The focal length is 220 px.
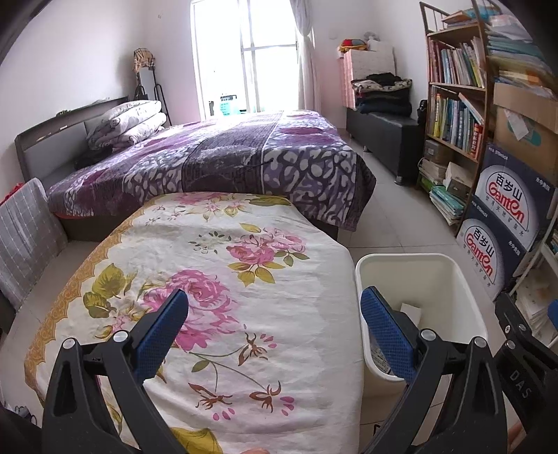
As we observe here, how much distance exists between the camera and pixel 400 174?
110.6 cm

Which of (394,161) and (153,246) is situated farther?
(394,161)

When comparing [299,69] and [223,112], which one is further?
[223,112]

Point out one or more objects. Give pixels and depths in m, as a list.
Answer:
- purple blanket [237, 157]: 0.605 m
- bin [450, 279]: 0.305 m
- flowered sheet [216, 279]: 0.339 m

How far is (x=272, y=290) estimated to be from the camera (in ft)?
1.03

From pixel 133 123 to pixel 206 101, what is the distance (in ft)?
4.22

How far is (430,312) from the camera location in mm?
354

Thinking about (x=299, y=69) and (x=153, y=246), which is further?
(x=299, y=69)

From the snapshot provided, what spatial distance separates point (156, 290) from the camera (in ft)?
1.05

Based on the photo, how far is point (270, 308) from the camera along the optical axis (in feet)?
0.95

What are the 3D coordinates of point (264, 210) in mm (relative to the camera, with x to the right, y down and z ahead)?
(-24, -50, 503)

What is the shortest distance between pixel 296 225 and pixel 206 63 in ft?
9.10

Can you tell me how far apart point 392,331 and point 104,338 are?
0.39 metres

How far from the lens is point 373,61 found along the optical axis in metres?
1.37

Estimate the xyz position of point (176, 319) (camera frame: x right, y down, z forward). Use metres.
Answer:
(-0.047, 0.042, 0.090)

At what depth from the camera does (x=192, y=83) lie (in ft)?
6.76

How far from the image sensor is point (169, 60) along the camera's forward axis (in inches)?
72.26

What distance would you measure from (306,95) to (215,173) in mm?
2001
